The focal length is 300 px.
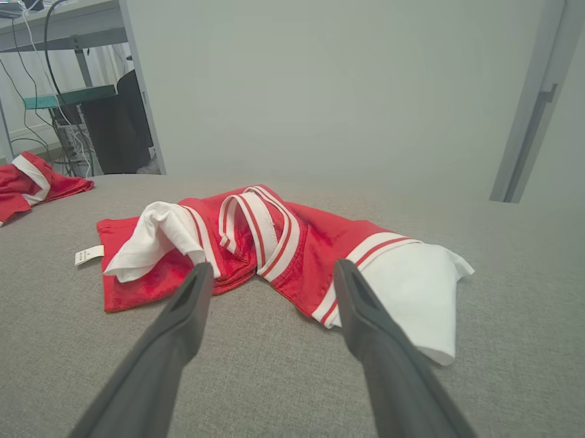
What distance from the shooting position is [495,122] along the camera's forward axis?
0.693 m

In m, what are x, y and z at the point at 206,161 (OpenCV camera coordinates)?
(-0.280, -0.186, 0.974)

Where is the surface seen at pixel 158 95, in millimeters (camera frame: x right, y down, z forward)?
(-411, -379, 925)

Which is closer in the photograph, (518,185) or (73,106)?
(518,185)

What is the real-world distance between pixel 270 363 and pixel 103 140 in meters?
1.734

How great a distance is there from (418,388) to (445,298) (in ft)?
0.651

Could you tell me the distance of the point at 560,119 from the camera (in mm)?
651

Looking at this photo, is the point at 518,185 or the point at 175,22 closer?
the point at 518,185

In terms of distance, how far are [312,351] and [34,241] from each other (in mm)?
401

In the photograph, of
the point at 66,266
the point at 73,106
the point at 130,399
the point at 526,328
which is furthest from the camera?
the point at 73,106

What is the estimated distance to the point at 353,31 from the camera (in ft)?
2.303

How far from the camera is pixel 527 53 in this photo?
0.627m

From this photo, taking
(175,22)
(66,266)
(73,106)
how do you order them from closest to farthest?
(66,266), (175,22), (73,106)

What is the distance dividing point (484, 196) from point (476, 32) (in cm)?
35.4

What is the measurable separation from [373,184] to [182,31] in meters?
0.653

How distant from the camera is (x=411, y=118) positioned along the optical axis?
741 mm

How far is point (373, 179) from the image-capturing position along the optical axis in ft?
2.719

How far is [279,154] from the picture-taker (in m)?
0.884

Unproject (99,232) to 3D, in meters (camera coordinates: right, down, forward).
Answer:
(-0.250, 0.017, 0.372)

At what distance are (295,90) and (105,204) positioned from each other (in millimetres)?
537

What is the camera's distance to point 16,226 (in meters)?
0.423

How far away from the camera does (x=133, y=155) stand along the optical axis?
70.87 inches

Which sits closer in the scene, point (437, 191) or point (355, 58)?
point (355, 58)
